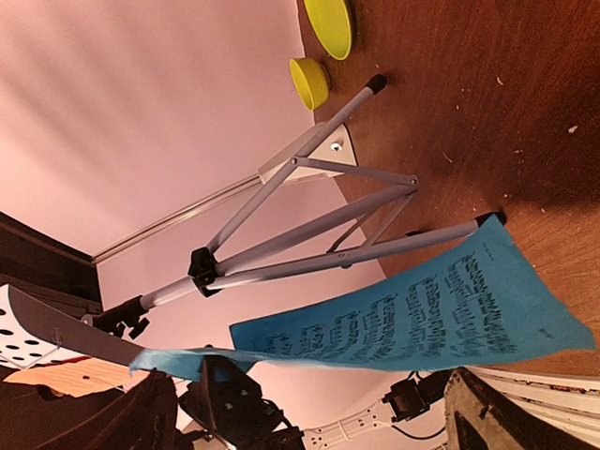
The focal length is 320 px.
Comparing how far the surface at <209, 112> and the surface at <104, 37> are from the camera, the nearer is the surface at <104, 37>.
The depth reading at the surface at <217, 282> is 0.335m.
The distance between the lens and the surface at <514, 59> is 0.163m.
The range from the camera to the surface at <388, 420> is 0.559m.
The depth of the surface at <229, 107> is 0.743m.
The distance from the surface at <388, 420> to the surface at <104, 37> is 0.938m.
